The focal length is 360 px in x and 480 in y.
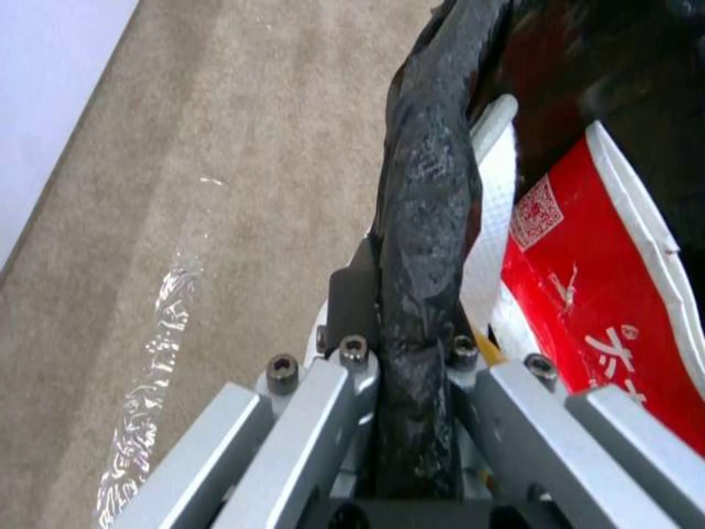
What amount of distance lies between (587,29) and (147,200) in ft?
1.911

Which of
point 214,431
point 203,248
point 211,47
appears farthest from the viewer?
point 211,47

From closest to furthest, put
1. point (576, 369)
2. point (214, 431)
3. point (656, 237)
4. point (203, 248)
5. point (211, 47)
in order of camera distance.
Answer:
point (214, 431) < point (656, 237) < point (576, 369) < point (203, 248) < point (211, 47)

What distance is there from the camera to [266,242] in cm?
57.8

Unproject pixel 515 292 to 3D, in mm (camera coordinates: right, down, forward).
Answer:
(101, 12, 218)

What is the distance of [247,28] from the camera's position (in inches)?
28.90

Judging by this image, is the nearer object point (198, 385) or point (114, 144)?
point (198, 385)

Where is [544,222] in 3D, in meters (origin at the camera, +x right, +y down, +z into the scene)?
(0.114, -0.019, 0.210)

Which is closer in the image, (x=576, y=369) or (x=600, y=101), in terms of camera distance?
(x=600, y=101)

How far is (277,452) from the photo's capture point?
0.068 metres

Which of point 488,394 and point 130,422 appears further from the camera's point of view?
point 130,422

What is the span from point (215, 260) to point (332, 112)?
0.323m

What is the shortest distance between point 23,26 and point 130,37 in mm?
243

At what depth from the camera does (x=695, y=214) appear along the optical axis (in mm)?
169

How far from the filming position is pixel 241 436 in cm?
7.7

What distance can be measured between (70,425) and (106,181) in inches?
10.73

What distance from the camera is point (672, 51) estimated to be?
14.8 cm

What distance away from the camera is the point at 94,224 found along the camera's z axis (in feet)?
1.712

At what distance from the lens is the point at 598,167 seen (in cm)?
18.2

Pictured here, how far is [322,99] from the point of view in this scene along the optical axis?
71.2 centimetres

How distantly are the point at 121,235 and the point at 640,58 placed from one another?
59.7 cm

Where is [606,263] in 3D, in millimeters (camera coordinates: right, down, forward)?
(134, -1, 185)

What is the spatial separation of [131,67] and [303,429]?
74.0 centimetres
